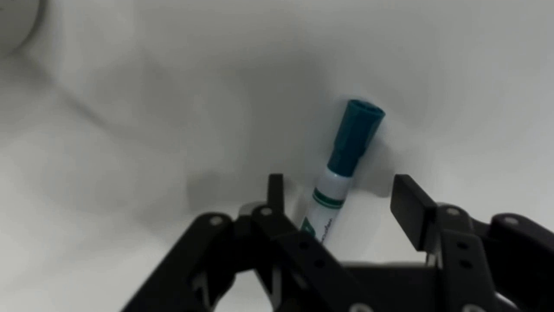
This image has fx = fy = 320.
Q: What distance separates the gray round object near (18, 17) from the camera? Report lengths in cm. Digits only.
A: 11.2
